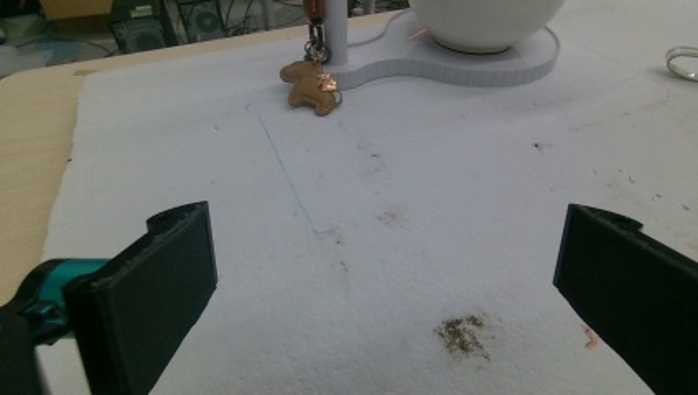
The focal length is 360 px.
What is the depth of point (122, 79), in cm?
31.6
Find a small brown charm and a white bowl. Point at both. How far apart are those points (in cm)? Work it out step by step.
Small brown charm: pixel (313, 91), depth ≈ 28.0 cm
White bowl: pixel (476, 27), depth ≈ 28.4 cm
Offset across the image ≈ 14.0 cm
Depth offset = 28.4 − 28.0 = 0.4 cm
Straight-line distance = √(offset across the image² + depth offset²) = √(14.0² + 0.4²) = 14.0 cm
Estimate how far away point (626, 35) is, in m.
0.38
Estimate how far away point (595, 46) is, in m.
0.36
